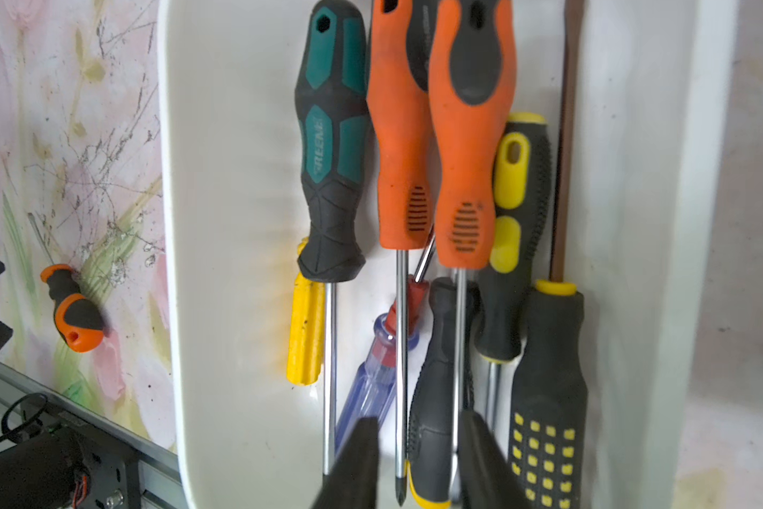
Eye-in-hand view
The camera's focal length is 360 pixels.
From the fingertips, the distance to the storage box at pixel (239,82) comes to 5.6 inches.
